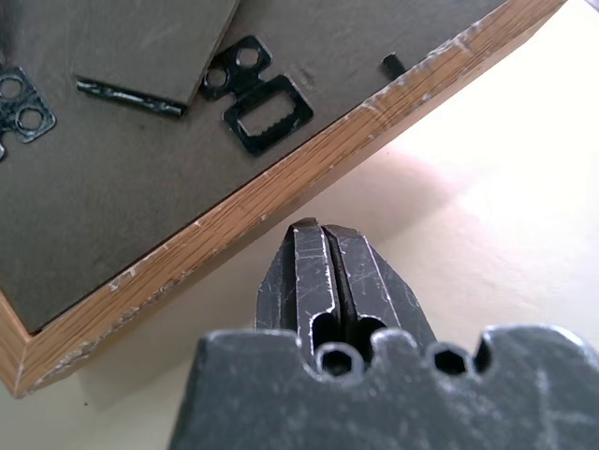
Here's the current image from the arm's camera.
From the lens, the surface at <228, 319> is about 12.5 cm away.
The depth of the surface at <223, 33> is 10.7 cm.
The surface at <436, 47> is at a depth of 10.3 cm.
